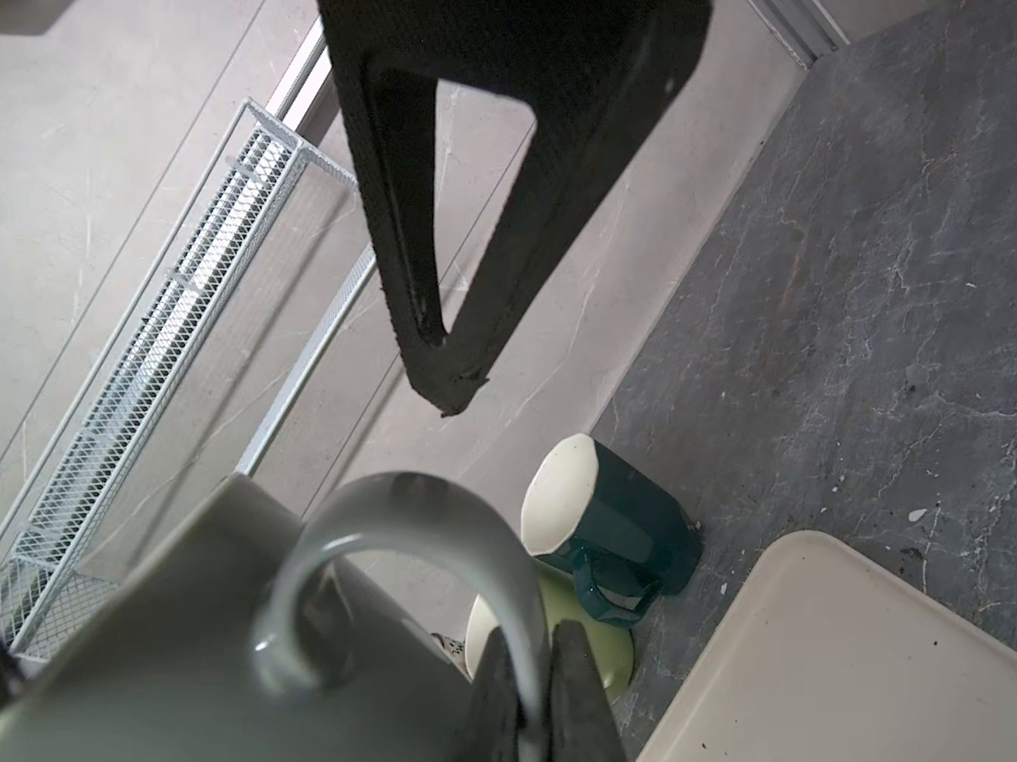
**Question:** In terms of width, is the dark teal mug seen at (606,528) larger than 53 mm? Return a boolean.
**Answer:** true

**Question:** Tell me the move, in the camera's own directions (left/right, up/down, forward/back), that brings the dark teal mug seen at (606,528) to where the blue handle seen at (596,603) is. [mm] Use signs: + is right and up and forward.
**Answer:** -9, -35, -23

